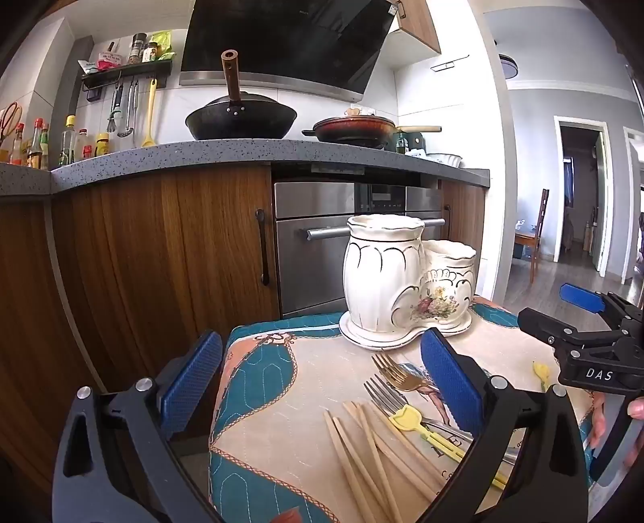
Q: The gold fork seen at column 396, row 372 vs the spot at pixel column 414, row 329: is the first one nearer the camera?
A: Yes.
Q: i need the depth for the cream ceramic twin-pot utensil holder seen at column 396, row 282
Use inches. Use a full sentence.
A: The z-distance from the camera to the cream ceramic twin-pot utensil holder seen at column 396, row 282 is 9.2 in.
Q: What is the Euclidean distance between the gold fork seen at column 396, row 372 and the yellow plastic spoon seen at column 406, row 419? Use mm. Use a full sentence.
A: Measured point to point, the gold fork seen at column 396, row 372 and the yellow plastic spoon seen at column 406, row 419 are 69 mm apart.
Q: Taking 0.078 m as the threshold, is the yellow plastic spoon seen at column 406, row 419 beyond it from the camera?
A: Yes.
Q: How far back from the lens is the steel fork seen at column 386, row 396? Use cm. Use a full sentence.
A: Looking through the camera, the steel fork seen at column 386, row 396 is about 20.6 cm away.
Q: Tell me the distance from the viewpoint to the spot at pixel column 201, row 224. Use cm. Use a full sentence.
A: The camera sees the spot at pixel column 201, row 224 at a depth of 41.3 cm.
